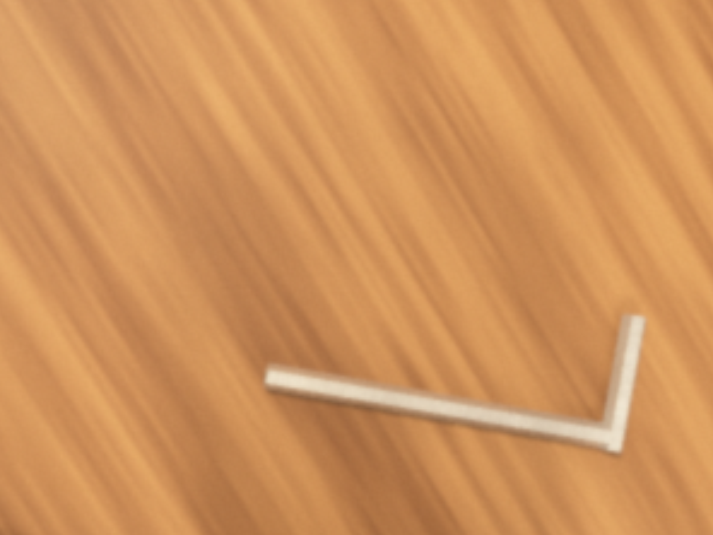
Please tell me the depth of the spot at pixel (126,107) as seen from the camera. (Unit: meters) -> 0.186 metres
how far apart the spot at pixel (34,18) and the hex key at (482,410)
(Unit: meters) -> 0.105 metres
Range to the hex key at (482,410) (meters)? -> 0.186 metres
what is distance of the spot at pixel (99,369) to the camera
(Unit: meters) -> 0.183 metres
